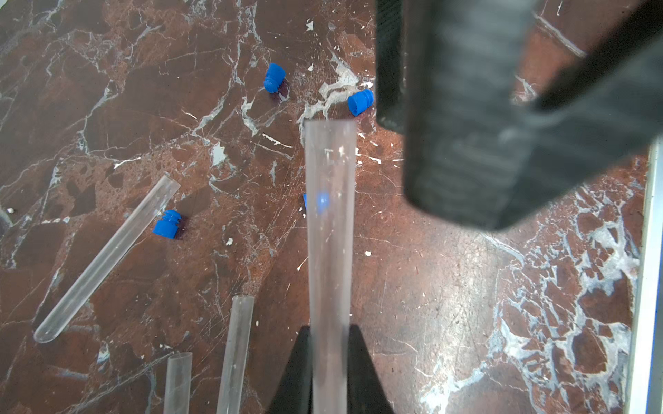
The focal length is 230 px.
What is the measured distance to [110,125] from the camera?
23.3 cm

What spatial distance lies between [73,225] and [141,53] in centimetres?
17.9

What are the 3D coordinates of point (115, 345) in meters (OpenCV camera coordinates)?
(-0.169, 0.102, 0.181)

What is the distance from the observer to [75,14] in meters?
0.277

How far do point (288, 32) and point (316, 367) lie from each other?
10.93 inches

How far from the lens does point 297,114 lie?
0.218 m

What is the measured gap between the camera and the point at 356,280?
17.8cm

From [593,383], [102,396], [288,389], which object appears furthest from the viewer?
[102,396]

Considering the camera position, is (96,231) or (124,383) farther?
(96,231)

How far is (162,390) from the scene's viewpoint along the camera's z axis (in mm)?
171

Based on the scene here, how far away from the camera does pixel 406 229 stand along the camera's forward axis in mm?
184

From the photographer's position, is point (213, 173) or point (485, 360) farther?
point (213, 173)

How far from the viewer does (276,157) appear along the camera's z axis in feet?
0.684

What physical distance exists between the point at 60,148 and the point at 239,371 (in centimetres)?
27.0

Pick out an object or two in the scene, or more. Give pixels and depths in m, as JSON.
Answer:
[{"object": "blue stoppers", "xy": [275, 78], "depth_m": 0.216}]

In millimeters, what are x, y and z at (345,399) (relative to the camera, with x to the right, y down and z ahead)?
(5, 63, 80)

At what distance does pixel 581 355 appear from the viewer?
6.08 inches
